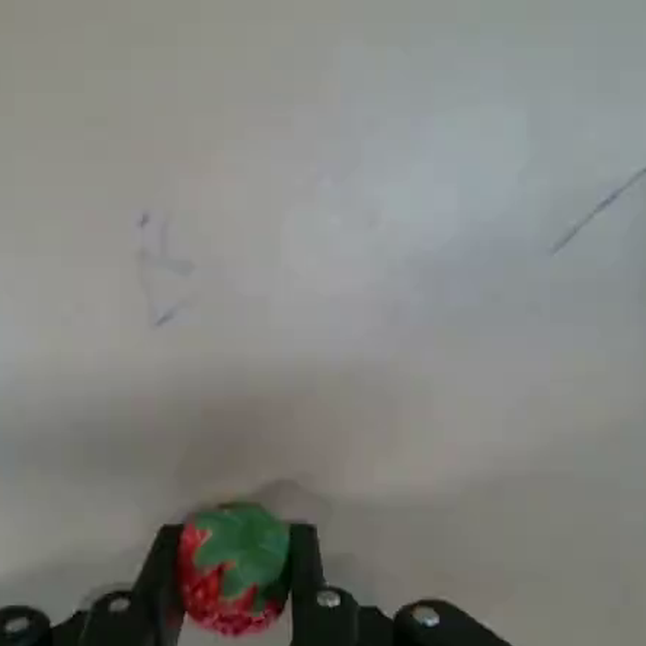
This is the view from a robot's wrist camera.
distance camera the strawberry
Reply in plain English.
The camera depth at the strawberry is 5.1 inches.

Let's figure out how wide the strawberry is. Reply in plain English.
Edge to edge, the strawberry spans 1.0 inches.

